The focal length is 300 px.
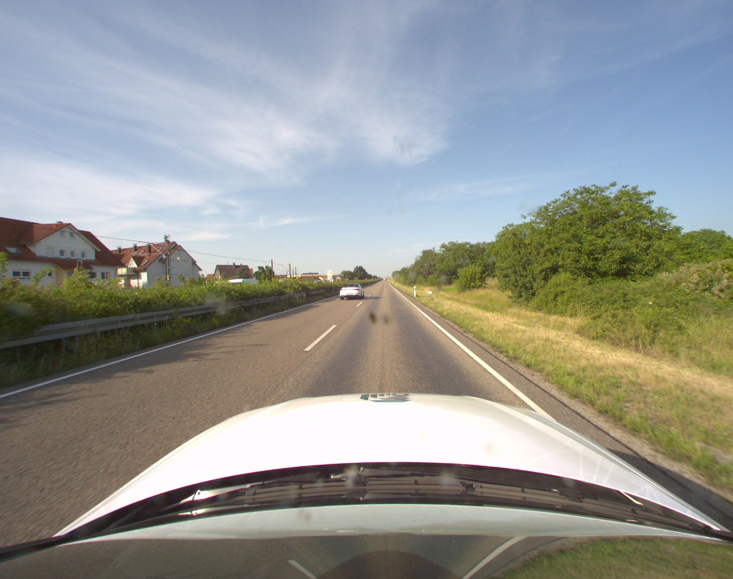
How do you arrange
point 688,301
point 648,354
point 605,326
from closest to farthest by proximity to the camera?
point 648,354
point 605,326
point 688,301

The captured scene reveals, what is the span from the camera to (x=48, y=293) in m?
6.30

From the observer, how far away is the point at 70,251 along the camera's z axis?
41.5 m

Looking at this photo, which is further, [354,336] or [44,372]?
[354,336]

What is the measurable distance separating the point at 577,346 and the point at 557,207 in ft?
94.4

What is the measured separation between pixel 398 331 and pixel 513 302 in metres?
16.0

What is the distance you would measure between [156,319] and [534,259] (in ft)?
69.3

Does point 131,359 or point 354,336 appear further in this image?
point 354,336

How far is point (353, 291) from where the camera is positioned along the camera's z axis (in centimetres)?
2430

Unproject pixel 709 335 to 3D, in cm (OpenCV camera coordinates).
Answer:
(1157, 154, 956)

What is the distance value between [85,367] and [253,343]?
10.1 feet

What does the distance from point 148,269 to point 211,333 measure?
198ft

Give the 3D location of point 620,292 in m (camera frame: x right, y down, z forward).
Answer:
(11.76, 0.13, 13.30)

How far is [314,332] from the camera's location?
928 cm

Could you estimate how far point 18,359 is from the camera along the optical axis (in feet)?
19.2

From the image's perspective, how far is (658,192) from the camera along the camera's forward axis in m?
24.2

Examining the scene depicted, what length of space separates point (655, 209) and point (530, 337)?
90.8ft

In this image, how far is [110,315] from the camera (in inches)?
300

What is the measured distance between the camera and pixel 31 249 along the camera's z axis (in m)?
37.6

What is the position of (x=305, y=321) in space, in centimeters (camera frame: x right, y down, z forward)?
(-236, 125, 1205)

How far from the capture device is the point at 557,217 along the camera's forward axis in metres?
30.3

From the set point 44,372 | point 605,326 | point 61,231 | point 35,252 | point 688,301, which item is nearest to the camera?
point 44,372

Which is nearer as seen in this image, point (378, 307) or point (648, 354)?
point (648, 354)
